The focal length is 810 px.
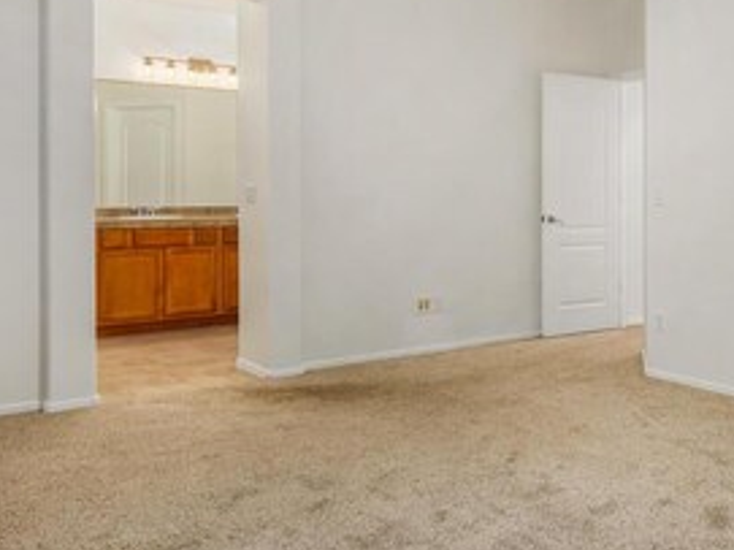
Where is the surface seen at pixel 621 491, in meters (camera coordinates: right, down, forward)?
(0.99, 0.84, 3.08)

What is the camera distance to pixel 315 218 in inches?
216

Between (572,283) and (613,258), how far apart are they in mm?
498

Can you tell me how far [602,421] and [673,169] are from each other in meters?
1.66

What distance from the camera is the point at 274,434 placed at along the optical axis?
415cm

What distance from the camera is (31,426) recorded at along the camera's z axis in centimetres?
454

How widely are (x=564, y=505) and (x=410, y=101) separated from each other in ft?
11.4

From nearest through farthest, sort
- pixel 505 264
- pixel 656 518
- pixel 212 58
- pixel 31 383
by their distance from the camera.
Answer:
pixel 656 518
pixel 31 383
pixel 505 264
pixel 212 58

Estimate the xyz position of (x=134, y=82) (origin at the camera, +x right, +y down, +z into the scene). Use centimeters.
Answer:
(-207, -181, 796)

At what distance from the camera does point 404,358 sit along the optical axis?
5.74m

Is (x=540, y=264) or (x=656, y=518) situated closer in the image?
(x=656, y=518)

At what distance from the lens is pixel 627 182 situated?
21.9 ft

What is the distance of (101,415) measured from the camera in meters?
4.71

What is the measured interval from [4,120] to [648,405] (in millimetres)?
3717

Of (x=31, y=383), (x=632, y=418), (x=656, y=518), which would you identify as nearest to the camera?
(x=656, y=518)

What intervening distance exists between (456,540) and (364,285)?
120 inches

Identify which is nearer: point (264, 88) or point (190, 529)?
point (190, 529)

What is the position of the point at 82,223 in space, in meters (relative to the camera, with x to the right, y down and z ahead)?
(-1.47, -0.30, 4.79)

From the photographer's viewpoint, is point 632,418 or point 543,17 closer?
point 632,418

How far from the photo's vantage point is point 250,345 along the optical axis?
5670 millimetres

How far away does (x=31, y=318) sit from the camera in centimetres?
481

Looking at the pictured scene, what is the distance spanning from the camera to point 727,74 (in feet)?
14.0

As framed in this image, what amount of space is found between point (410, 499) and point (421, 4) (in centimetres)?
379
